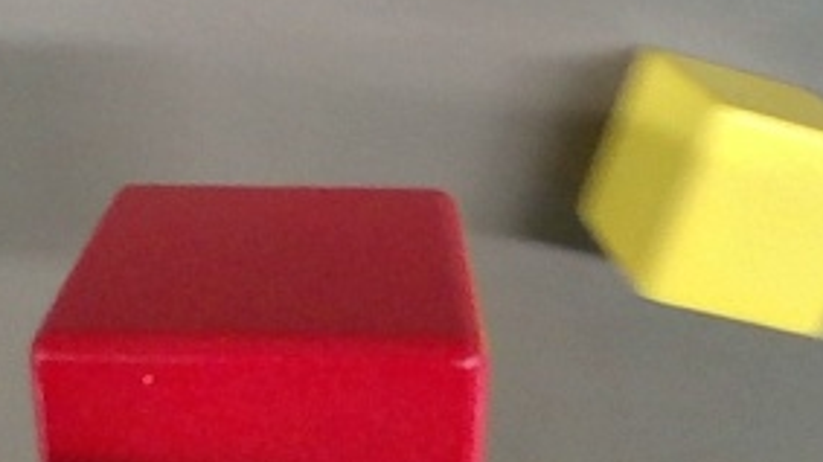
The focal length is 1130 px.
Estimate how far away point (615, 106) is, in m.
0.299
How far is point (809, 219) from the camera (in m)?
0.256
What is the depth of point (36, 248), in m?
0.301
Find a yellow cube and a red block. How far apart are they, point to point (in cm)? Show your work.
Yellow cube: at (737, 193), depth ≈ 25.2 cm
Red block: at (260, 361), depth ≈ 12.0 cm
Gap across the image ≈ 9.8 cm
Depth gap = 25.2 − 12.0 = 13.2 cm
Distance = √(gap across the image² + depth gap²) = √(9.8² + 13.2²) = 16.4 cm
